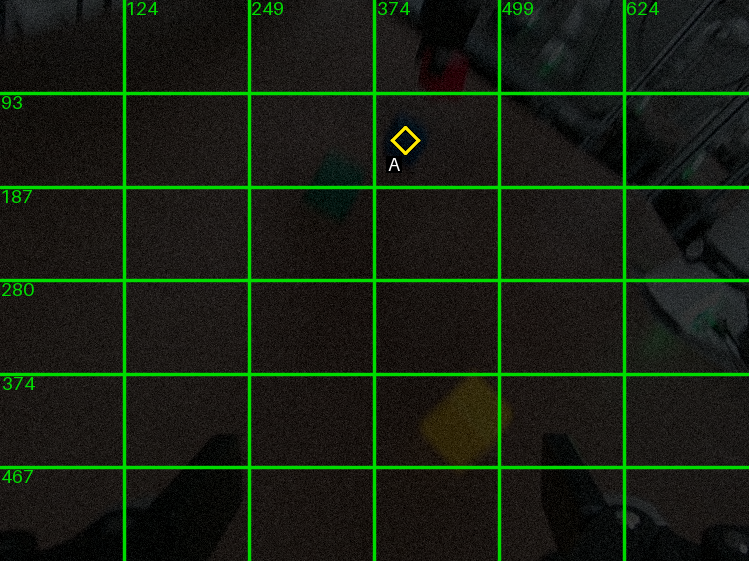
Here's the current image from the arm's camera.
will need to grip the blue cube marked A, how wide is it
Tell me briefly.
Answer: roughly 6.2 cm
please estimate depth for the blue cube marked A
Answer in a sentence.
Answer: The blue cube marked A sits about 74.9 cm away.
